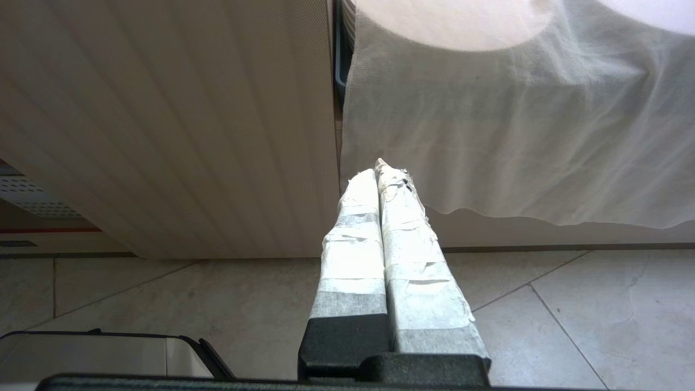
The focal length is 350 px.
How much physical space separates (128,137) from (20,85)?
0.094 meters

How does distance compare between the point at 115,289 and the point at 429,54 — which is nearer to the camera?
the point at 429,54

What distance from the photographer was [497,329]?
0.651m

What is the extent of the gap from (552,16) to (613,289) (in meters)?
0.585

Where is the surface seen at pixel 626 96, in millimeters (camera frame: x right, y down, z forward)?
(296, -107, 364)

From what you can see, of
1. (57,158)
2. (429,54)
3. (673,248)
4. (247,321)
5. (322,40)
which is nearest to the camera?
(322,40)

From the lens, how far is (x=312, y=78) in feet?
1.017

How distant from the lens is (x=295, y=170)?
435 millimetres

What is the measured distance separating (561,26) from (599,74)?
2.55 inches

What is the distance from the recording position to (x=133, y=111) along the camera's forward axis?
347 millimetres

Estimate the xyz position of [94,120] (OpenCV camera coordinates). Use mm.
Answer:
(-261, -81, 358)

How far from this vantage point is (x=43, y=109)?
34.6 centimetres

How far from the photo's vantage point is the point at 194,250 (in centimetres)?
66.6

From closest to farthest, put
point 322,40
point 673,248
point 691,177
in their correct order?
point 322,40 < point 691,177 < point 673,248

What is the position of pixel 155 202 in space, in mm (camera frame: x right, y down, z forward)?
(-281, 6, 510)

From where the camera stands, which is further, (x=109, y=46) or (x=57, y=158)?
(x=57, y=158)

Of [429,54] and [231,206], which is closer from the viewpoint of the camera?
[429,54]

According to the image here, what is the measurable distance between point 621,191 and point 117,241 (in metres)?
0.870

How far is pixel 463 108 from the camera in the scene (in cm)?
36.7

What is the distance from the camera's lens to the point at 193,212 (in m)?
0.533

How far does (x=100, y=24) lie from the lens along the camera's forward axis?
0.265m

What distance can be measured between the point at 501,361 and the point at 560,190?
13.22 inches

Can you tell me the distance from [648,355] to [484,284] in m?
0.301
